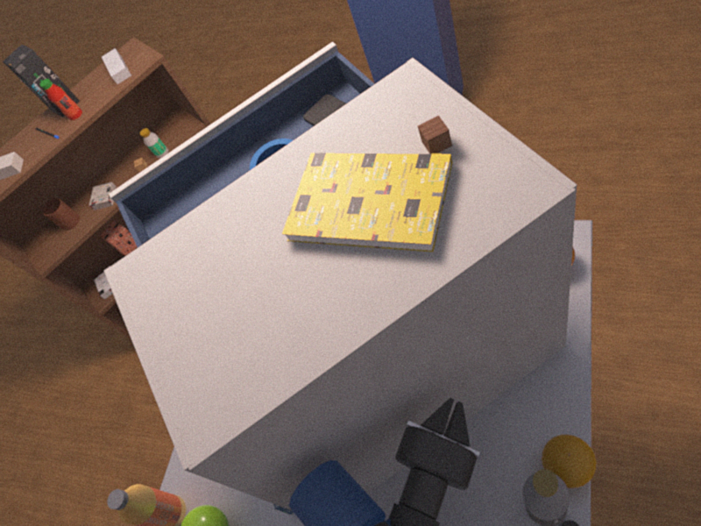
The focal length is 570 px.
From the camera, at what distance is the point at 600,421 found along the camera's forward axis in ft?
5.59

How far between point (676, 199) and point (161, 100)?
1.85m

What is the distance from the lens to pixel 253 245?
72.1cm

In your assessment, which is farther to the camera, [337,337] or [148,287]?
[148,287]

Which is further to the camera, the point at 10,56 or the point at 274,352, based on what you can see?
the point at 10,56

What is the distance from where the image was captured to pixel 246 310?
67.4 cm

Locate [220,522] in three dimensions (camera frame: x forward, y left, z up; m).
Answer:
(0.968, 0.222, -0.443)

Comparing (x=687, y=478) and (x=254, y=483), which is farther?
(x=687, y=478)

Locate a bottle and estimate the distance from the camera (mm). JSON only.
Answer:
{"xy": [147, 506], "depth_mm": 953}

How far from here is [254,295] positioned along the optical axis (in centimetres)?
68.1

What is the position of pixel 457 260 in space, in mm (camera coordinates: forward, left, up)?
(625, -118, 2)

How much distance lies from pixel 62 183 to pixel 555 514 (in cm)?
182.7

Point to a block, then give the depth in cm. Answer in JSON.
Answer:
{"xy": [435, 135], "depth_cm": 68.7}

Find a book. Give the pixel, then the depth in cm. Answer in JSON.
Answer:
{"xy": [371, 200], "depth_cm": 68.1}

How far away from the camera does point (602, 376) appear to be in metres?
1.77

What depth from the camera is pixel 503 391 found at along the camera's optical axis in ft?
3.25

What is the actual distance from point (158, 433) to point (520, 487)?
5.201 feet

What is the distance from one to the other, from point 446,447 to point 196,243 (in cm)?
42.1

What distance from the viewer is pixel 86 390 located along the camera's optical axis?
7.594ft

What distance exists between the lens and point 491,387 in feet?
3.08
